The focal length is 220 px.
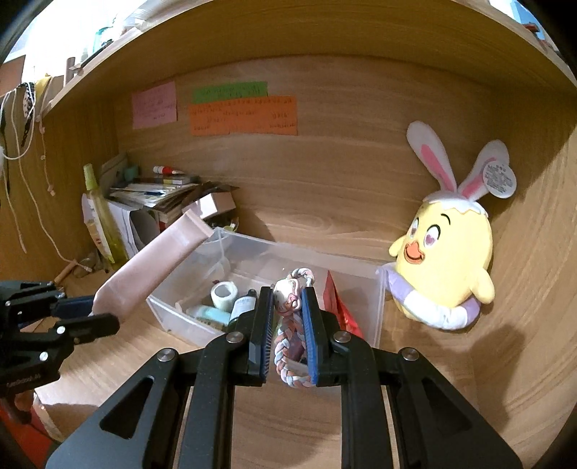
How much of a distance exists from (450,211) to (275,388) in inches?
11.29

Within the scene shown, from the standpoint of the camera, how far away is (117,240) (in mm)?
346

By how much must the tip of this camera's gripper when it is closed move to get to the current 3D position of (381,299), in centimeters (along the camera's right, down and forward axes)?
(10.7, 3.0, 9.5)

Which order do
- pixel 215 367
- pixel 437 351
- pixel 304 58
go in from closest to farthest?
pixel 215 367
pixel 437 351
pixel 304 58

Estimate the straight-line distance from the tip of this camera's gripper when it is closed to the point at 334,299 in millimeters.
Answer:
142

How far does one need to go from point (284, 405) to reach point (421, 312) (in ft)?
0.59

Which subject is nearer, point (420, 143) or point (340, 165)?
point (420, 143)

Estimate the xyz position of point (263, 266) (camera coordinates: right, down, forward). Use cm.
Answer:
(-3.3, 4.1, 34.2)

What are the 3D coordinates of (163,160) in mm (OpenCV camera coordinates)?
(-261, -172, 411)

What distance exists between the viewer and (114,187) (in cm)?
37.0

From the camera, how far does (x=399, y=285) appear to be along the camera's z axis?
238 millimetres

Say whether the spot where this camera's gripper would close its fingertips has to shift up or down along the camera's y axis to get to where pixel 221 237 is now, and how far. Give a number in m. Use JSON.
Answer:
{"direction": "up", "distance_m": 0.040}

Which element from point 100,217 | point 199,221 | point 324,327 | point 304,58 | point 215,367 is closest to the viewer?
point 215,367

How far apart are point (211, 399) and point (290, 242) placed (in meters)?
0.38

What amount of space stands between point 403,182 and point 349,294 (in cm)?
19.4

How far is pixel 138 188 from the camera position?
346mm

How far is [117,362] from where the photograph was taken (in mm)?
205

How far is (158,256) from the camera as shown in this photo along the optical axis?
15.1 centimetres

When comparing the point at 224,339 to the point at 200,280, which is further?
the point at 200,280

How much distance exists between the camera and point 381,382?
0.07 metres

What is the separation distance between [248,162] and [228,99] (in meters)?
0.12

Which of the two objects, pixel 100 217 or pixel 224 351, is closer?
pixel 224 351

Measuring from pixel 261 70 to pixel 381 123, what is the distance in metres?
0.20

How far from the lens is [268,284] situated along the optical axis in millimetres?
347

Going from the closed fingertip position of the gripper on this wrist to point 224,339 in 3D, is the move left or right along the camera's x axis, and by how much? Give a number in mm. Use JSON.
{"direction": "left", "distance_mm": 24}

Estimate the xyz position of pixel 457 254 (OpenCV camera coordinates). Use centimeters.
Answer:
(19.4, 1.7, 19.4)

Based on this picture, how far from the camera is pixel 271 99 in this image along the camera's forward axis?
30.0 cm
